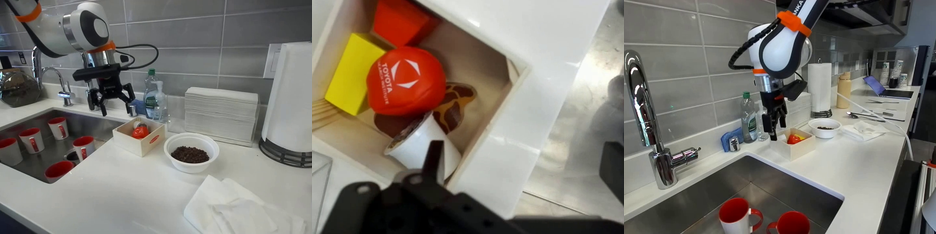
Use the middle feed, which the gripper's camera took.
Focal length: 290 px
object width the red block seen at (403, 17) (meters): 0.044
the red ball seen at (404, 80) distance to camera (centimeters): 21.9
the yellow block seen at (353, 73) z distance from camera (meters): 0.245
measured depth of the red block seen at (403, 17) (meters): 0.234
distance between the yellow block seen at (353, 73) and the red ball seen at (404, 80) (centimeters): 5.6
